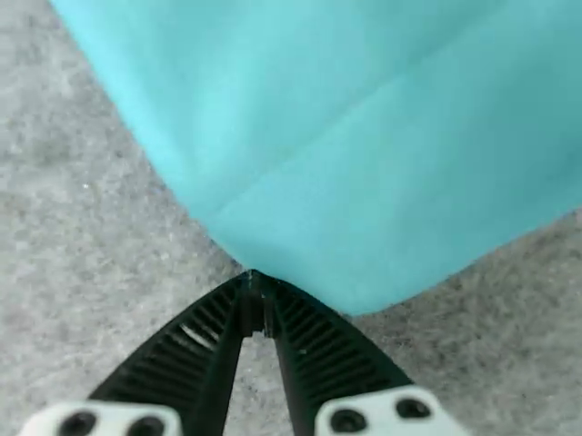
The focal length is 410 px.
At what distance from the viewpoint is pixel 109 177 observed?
0.114 metres

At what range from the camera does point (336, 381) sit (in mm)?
84

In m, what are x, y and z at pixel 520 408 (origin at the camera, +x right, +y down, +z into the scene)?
(0.080, 0.064, 0.137)

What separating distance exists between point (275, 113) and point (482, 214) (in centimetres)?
6.5

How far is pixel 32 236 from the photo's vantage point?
4.62 inches

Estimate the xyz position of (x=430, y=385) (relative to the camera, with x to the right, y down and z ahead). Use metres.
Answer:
(0.048, 0.055, 0.133)

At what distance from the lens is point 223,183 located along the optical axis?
4.53 inches

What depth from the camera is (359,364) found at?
0.294 ft

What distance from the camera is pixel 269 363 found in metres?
0.130

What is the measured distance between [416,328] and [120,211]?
95 millimetres

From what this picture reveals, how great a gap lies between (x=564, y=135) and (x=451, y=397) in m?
0.087

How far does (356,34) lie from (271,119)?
3.0 centimetres

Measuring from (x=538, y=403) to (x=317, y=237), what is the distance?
0.095 meters

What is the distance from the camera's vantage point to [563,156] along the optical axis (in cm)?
11.5

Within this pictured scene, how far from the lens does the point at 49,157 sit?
11.2cm

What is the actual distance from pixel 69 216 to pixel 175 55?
53 millimetres

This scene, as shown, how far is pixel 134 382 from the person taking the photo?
84mm

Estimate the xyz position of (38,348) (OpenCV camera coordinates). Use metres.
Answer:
(-0.073, 0.041, 0.126)
